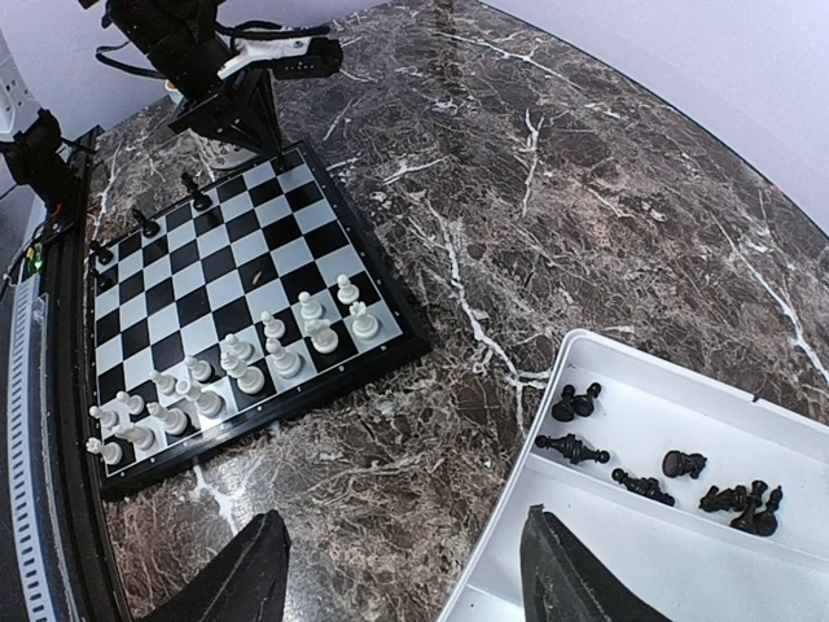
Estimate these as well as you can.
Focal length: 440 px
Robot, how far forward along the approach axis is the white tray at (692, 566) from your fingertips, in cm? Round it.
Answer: That'd be 5 cm.
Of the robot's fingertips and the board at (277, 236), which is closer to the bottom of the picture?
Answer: The robot's fingertips are nearer the bottom of the picture than the board at (277, 236).
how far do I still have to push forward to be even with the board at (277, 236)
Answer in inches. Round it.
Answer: Approx. 12 in.
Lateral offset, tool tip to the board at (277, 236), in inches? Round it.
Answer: From here, 4 in to the left.
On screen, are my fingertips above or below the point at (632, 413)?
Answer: In the camera image, the fingertips are below the point at (632, 413).
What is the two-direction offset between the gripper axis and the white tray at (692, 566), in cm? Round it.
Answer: It's 18 cm to the right and 14 cm down.
